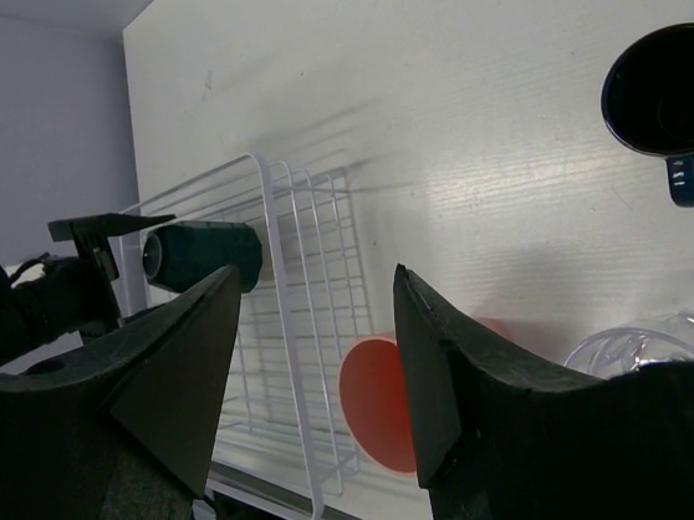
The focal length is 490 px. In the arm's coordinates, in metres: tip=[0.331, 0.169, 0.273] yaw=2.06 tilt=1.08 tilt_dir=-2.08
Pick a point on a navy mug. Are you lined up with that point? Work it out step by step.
Navy mug: at (661, 96)
Spot straight below the gripper: (602, 236)
Gap right in the image ~ 0.036 m
Gap up in the image ~ 0.086 m
Image right, in the arm's axes = (cos(yaw), sin(yaw)) = (cos(2.06), sin(2.06)) = (-0.470, 0.883)
Image up, in the arm's axes = (-sin(yaw), cos(yaw)) = (-0.883, -0.470)
Move = gap right * image right + gap up * image up = 0.036 * (-0.470, 0.883) + 0.086 * (-0.883, -0.470) = (-0.093, -0.009) m
Target = tip + move = (0.331, 0.169) + (-0.093, -0.009) = (0.238, 0.160) m
Distance to move = sqrt((-0.093)**2 + (-0.009)**2) = 0.093 m
Lined up (within 0.02 m)? 0.093 >= 0.02, so no
